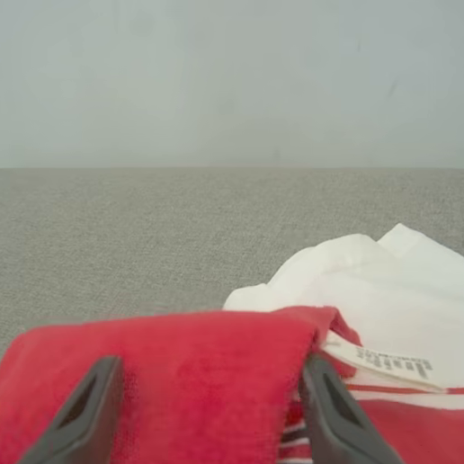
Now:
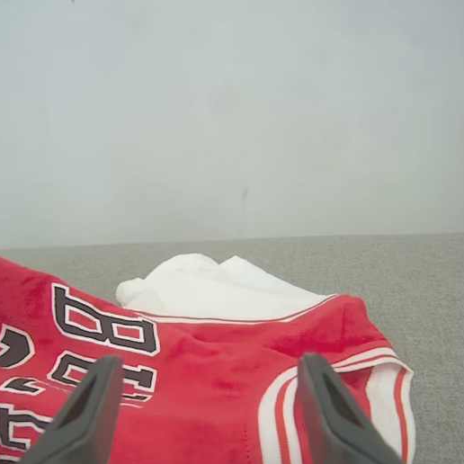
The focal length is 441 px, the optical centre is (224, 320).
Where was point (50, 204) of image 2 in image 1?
[126, 104]
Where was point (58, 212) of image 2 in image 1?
[135, 114]
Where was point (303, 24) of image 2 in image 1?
out of view
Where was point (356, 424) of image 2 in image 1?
on the gripper
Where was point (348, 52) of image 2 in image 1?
out of view
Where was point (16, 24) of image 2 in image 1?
out of view
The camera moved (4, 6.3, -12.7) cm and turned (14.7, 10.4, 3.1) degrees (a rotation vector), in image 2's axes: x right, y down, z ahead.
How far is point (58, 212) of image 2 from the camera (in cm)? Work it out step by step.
Match in image 1: (135, 114)
Lens distortion: small
Corrected for the turn = (135, 114) rotated by (-14.7, -10.4, -3.1) degrees = (50, 239)
Shift in y = 239 - 212 = 27 px
Pixels from centre = 239 - 320 = -81 px
Depth = (focal length × move down - pixels from centre × move ahead) / shift = (441 × 6.3 - (-81) × (-12.7)) / 27 = (2778.3 - 1028.7) / 27 = 1749.6 / 27 = 64.8 cm
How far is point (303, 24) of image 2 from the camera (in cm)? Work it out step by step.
Match in image 1: out of view, so can't triangulate
Depth by eye ≈ 46.9 cm
